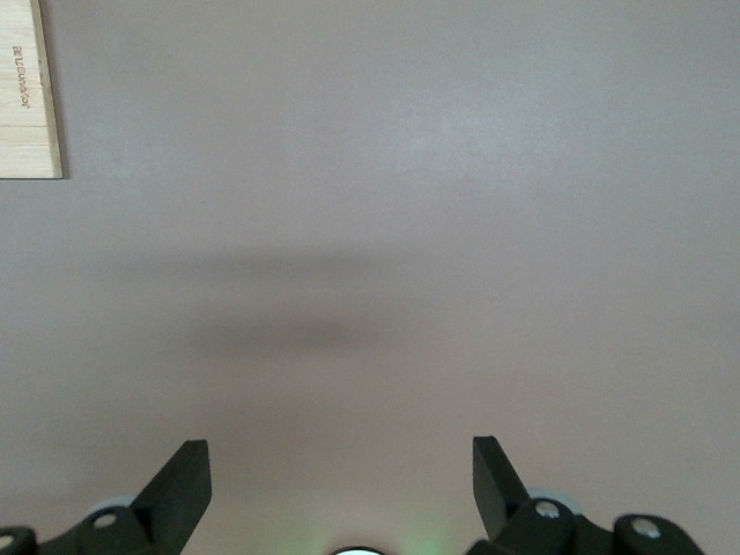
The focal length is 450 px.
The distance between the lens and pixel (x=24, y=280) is 61.7 cm.
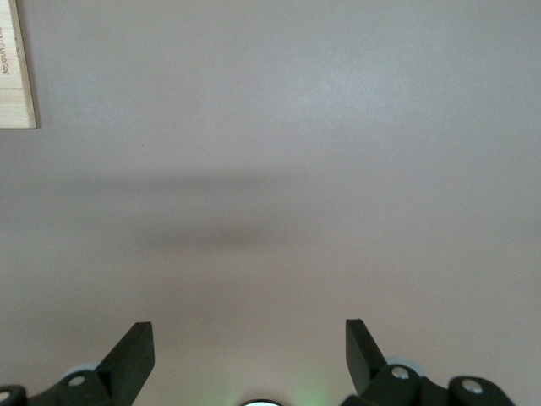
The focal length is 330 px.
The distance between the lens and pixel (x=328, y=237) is 58.8 cm.
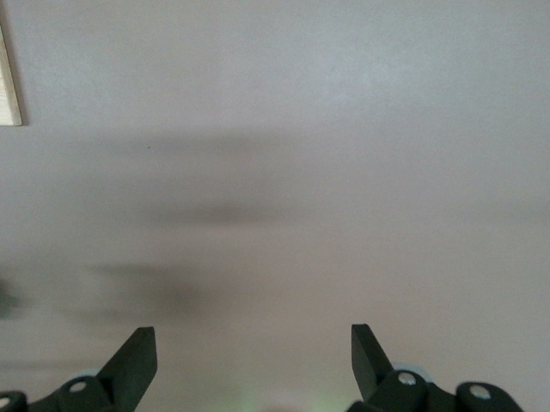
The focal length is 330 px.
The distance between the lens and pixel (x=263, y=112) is 47.1 cm.
